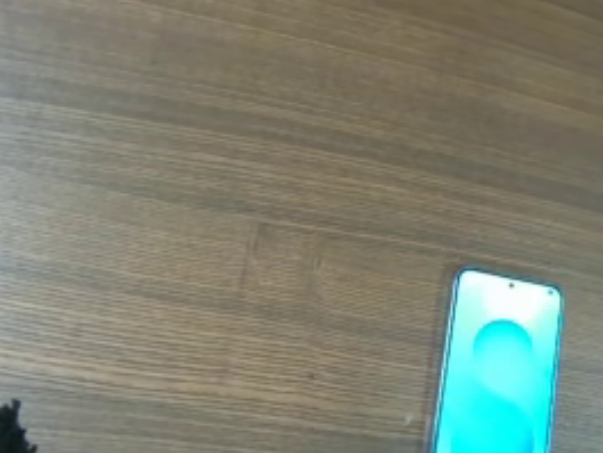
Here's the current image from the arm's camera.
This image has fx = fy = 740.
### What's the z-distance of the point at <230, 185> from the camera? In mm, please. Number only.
414

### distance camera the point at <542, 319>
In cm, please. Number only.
42.7

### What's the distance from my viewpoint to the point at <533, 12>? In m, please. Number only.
0.472

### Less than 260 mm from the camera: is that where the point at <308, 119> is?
no

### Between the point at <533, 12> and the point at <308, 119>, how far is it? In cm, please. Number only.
17.5

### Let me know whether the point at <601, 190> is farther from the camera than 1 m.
no

